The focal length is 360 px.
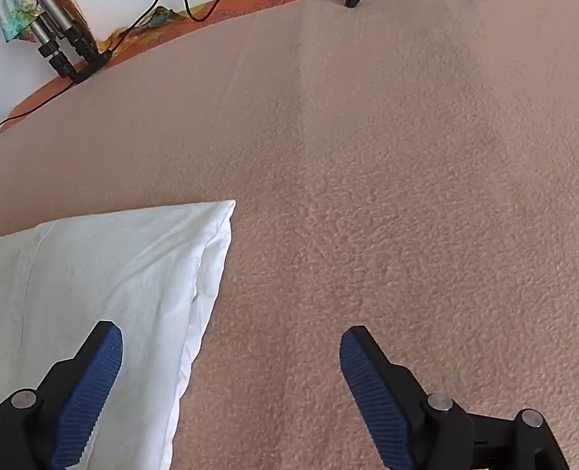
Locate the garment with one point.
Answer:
(111, 287)

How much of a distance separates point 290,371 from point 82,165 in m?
0.27

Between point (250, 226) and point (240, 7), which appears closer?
point (250, 226)

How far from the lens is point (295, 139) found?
216 millimetres

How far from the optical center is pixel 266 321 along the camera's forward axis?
167 millimetres

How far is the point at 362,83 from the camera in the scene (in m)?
0.23

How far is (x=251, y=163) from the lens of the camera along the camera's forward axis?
21.9 cm

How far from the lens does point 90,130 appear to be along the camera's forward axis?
1.018 feet

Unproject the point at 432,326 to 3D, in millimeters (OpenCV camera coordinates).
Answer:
(64, 40, 145)

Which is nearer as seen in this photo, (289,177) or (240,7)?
(289,177)

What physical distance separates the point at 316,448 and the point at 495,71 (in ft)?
0.83

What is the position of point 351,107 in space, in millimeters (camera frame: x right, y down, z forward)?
(43, -82, 218)

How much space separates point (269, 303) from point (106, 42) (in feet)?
1.47

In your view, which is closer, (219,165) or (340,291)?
(340,291)

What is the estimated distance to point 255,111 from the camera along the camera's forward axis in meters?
0.24

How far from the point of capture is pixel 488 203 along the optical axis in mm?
163

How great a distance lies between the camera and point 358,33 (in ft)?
0.85

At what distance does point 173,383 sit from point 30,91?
64.0cm
